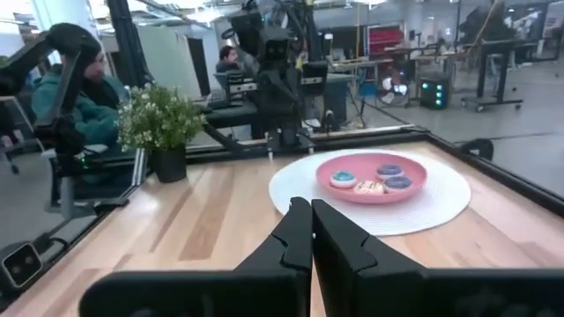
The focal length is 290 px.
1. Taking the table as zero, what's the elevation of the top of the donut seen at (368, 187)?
About 2.3 centimetres.
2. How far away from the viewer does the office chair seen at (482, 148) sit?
About 61.7 centimetres.
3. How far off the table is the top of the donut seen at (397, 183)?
About 2.4 centimetres.
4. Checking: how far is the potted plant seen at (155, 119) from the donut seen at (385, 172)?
About 45.7 centimetres.
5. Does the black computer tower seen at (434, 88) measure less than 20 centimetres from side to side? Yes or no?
No.
